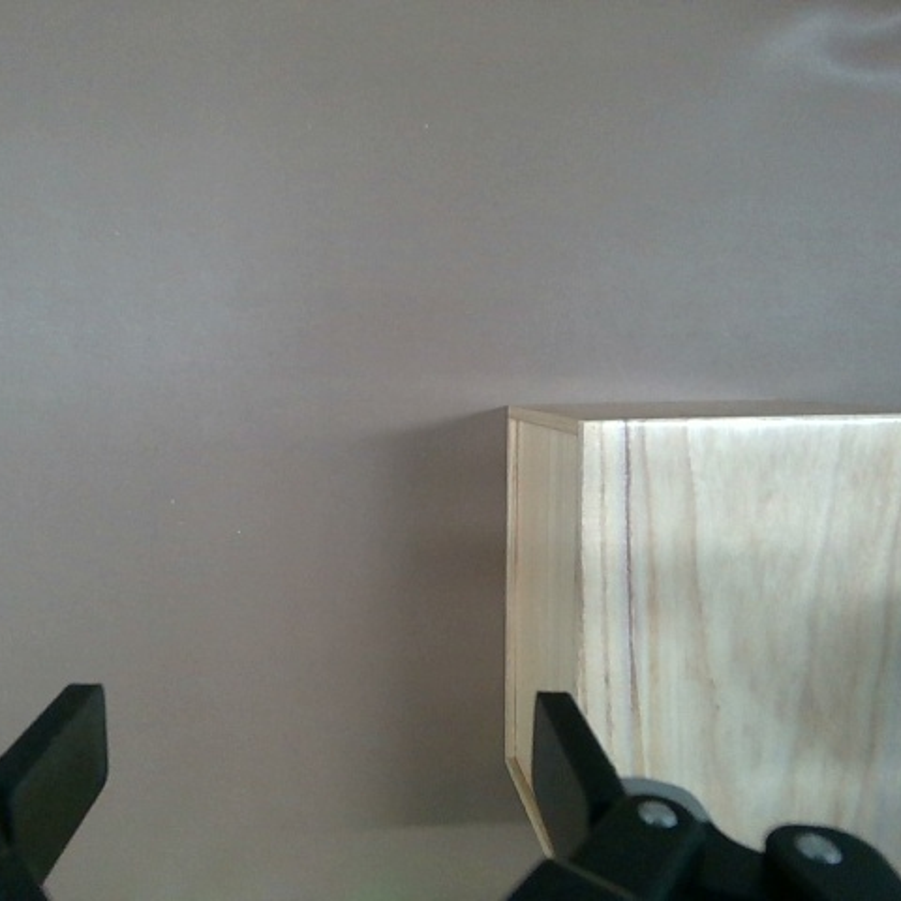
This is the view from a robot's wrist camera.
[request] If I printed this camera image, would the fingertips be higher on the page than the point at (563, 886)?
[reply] Yes.
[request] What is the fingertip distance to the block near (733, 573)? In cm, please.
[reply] About 39.6 centimetres.
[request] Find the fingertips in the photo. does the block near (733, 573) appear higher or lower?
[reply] Higher.
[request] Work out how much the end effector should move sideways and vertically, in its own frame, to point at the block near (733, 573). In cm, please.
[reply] 24.9 centimetres to the right and 4.0 centimetres down.
